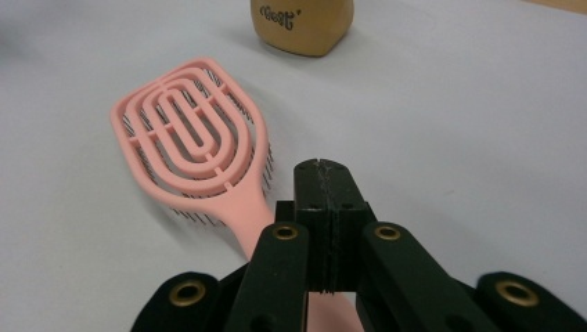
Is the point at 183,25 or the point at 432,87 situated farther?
the point at 183,25

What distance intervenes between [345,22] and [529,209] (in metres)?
0.178

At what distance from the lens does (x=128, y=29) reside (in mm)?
301

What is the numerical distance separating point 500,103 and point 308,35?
5.53 inches

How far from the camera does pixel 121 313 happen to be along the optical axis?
0.461 ft

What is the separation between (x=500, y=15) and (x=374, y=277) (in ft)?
0.958

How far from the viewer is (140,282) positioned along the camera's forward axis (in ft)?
0.486

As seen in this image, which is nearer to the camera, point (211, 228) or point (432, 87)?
point (211, 228)

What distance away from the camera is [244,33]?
0.275 meters

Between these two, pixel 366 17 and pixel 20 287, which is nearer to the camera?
pixel 20 287

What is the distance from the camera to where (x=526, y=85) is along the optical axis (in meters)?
0.203

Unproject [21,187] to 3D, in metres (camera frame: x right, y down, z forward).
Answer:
(-0.175, 0.014, 0.193)

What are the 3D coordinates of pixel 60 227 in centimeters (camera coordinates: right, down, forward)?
(-13.4, 3.6, 17.2)

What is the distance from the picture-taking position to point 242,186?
5.70 inches

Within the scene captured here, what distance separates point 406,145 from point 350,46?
0.111 metres

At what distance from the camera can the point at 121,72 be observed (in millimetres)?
257

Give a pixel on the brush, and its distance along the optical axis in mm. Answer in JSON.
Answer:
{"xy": [190, 136], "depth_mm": 162}

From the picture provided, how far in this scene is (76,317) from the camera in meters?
0.141
